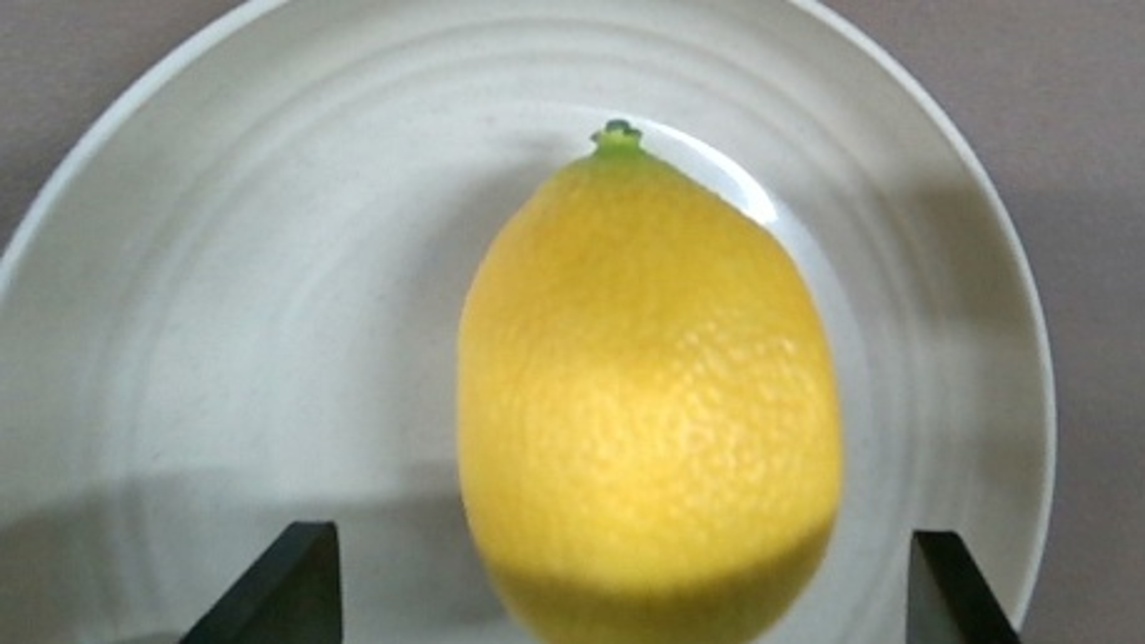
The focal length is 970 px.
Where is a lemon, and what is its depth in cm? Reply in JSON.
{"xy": [649, 413], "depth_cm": 13.3}
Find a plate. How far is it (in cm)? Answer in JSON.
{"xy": [155, 350], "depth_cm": 16.5}
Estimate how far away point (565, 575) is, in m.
0.136
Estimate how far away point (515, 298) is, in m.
0.144
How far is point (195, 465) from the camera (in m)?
0.169
